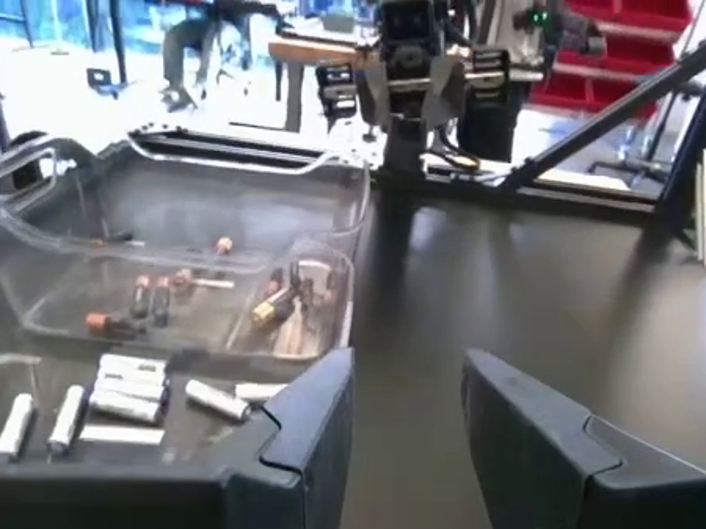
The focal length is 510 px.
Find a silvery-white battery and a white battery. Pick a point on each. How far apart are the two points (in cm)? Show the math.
Silvery-white battery: pixel (21, 415), depth ≈ 29.0 cm
White battery: pixel (69, 413), depth ≈ 29.1 cm
Offset in the image plane ≈ 2.8 cm
Depth offset = 29.1 - 29.0 = 0.1 cm
Distance = √(offset in the image plane² + depth offset²) = √(2.8² + 0.1²) = 2.8 cm
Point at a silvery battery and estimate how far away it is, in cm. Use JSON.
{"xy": [132, 408], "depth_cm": 29.7}
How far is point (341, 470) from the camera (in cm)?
8.7
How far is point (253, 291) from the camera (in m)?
0.428
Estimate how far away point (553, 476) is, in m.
0.066
